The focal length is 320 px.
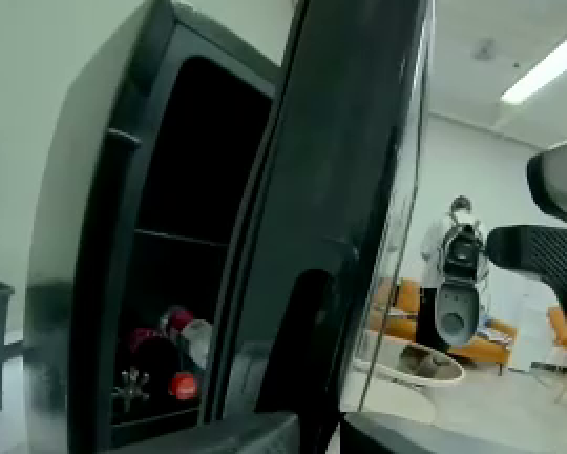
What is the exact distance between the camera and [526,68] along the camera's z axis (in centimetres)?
226.3

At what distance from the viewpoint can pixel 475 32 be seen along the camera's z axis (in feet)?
7.079

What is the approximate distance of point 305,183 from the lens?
108 mm

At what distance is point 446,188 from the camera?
339.3 centimetres

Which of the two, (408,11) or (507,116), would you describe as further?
(507,116)

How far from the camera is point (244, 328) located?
111 millimetres

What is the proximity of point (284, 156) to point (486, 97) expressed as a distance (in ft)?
12.813

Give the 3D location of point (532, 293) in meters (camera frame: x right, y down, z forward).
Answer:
(2.810, 0.712, 2.918)

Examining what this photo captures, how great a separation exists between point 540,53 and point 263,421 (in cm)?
324.7

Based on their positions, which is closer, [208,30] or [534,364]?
[208,30]

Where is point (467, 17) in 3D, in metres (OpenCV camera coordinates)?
(1.398, -1.692, 2.044)

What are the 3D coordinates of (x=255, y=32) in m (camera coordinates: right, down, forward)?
(-0.175, -1.100, 1.672)

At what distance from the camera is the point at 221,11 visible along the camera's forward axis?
50.51 inches

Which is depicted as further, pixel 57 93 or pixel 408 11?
pixel 57 93

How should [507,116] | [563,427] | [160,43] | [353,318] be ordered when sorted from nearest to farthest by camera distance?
[353,318] < [160,43] < [563,427] < [507,116]

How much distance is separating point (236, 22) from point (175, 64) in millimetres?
1532

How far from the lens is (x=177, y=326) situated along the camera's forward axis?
0.502 meters

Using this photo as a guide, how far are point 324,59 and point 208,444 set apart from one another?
12.8cm

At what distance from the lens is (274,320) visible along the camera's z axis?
10.7 cm

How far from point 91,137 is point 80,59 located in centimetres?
75.1

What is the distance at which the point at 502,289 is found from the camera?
3.027m

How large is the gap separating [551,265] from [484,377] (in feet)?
10.863

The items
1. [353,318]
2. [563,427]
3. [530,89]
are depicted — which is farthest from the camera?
[530,89]
